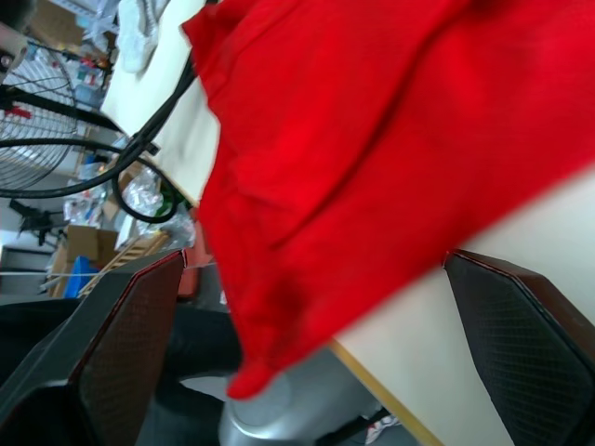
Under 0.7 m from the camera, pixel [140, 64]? Yes
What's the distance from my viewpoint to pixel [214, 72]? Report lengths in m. 0.224 m
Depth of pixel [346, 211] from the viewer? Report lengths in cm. 11.9 cm
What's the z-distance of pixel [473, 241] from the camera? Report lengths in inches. 3.7 in
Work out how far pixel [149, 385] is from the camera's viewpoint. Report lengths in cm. 7.7 cm
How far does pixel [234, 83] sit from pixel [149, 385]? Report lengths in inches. 6.3 in
